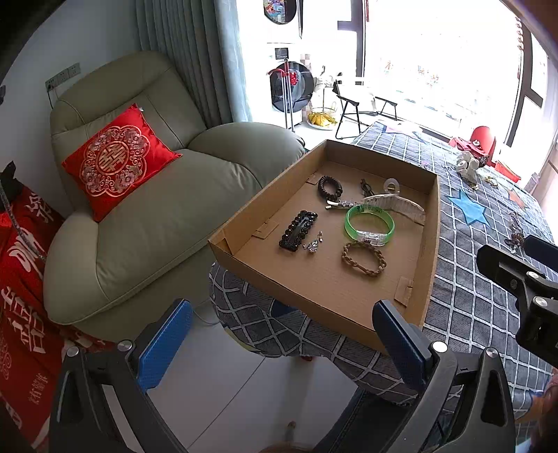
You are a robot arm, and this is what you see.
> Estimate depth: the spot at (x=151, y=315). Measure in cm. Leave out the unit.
51.5
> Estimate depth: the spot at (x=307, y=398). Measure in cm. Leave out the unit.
57.3
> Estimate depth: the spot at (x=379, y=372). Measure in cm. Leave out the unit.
18.0
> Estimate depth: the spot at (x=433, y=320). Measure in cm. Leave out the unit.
20.1
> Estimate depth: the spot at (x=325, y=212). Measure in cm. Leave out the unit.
33.2
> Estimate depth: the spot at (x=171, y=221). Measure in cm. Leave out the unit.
49.6
